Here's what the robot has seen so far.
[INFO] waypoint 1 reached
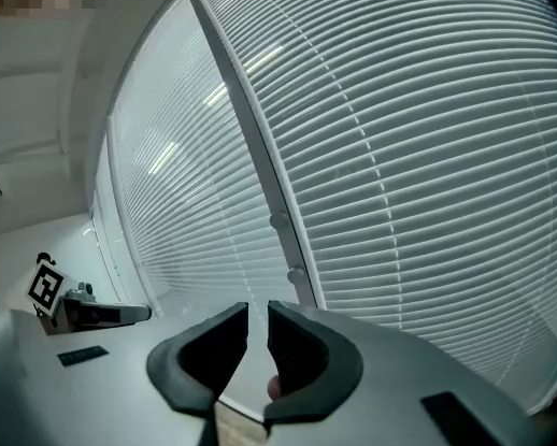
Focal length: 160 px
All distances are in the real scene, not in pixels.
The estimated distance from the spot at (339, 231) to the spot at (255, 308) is 31 cm.
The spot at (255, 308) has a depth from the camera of 42 cm.
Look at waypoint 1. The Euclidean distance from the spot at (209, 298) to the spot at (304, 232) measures 44 cm.
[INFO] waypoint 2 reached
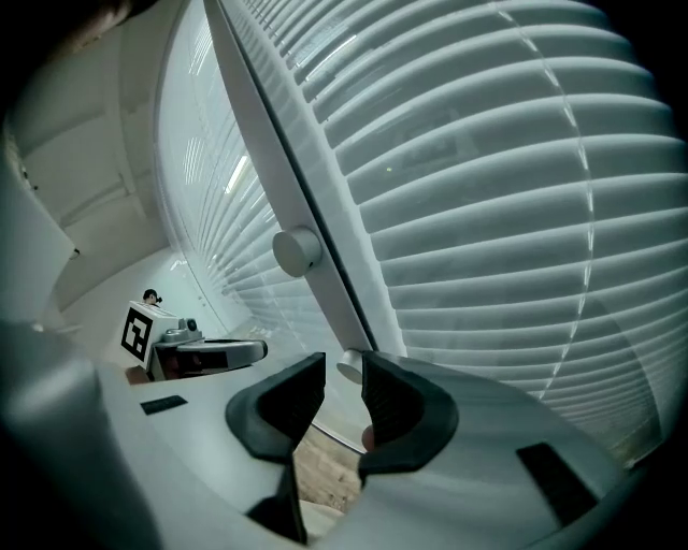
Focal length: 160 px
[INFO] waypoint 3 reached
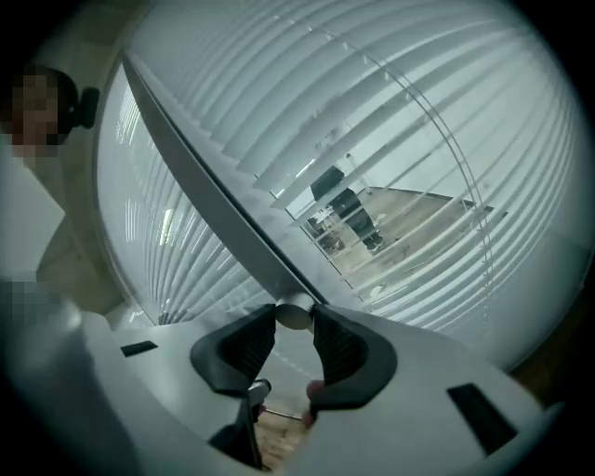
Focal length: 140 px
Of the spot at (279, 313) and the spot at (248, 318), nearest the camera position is the spot at (248, 318).
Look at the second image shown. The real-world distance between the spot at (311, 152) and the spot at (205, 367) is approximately 23 cm.
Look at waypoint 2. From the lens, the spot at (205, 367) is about 13 cm away.
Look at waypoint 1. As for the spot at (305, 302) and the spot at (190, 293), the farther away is the spot at (190, 293).
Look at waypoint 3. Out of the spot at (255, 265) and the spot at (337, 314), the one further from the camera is the spot at (255, 265).
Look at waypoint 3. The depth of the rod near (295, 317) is 10 cm.
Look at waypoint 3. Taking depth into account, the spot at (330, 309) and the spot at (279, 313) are 4 cm apart.
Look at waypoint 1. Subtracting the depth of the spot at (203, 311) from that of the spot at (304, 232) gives -23 cm.
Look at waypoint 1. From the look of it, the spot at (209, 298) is 52 cm from the camera.
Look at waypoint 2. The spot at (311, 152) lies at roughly 11 cm from the camera.
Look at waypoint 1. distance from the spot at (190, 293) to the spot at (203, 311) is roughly 9 cm
